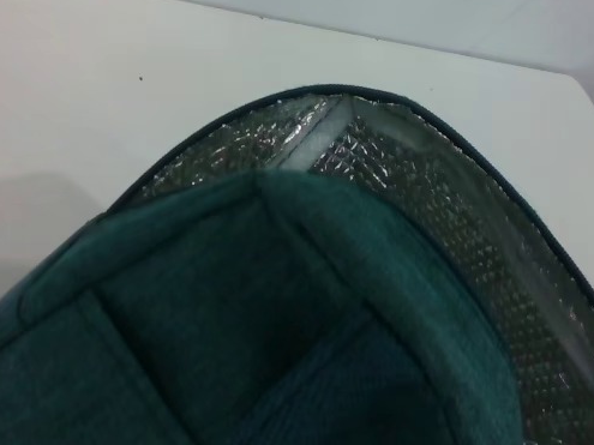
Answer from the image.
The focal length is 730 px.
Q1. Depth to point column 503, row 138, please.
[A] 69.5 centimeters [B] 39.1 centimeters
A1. [A] 69.5 centimeters

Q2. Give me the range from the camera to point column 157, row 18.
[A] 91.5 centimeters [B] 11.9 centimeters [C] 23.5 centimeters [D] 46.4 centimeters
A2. [D] 46.4 centimeters

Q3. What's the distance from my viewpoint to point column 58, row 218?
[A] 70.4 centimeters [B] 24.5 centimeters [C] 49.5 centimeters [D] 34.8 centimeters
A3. [D] 34.8 centimeters

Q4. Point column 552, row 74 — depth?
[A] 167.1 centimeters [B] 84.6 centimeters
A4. [B] 84.6 centimeters

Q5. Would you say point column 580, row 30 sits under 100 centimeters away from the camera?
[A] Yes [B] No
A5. [A] Yes

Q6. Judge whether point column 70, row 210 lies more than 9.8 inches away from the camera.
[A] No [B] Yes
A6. [B] Yes

